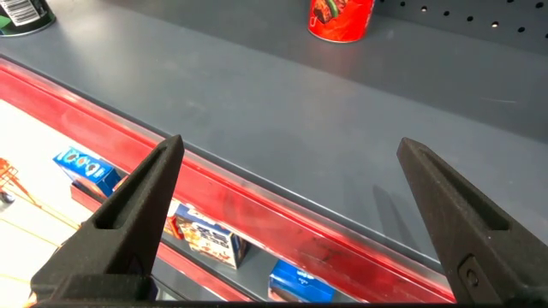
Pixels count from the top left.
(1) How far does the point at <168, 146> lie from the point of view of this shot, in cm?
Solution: ~11.0 centimetres
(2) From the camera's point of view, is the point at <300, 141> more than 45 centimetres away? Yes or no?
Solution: No
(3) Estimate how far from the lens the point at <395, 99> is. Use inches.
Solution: ~8.9 inches
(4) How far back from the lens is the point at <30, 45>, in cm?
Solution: ~26.4 centimetres
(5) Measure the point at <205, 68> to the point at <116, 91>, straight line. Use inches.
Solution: ~2.9 inches
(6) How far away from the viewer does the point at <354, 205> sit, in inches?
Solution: ~6.6 inches
